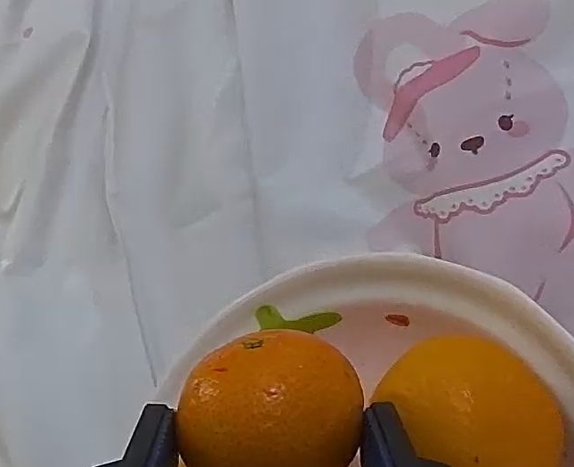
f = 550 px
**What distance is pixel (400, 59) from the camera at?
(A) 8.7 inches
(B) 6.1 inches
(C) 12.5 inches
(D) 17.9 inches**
A

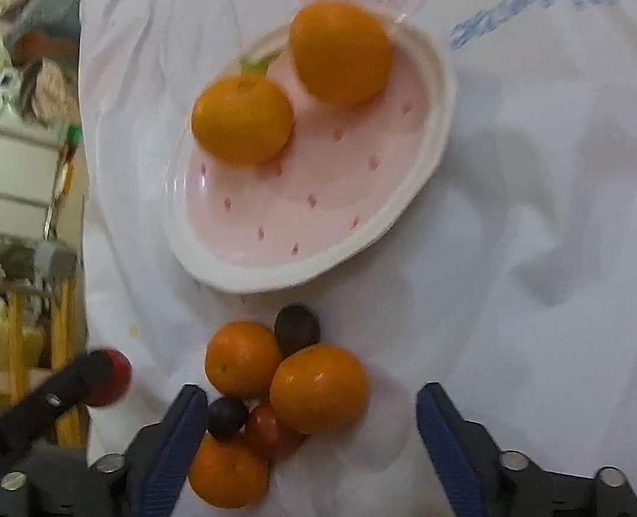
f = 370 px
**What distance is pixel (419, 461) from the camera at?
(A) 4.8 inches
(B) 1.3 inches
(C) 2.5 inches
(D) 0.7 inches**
A

